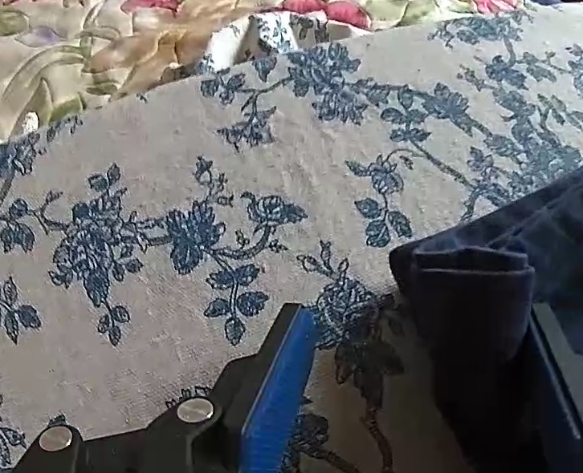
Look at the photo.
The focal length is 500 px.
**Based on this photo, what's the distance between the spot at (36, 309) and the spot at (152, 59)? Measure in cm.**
46.0

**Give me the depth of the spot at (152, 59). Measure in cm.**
52.9

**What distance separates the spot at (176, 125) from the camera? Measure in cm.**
17.0

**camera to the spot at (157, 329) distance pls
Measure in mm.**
132

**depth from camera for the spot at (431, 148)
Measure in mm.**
166

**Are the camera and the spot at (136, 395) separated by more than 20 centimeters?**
No.

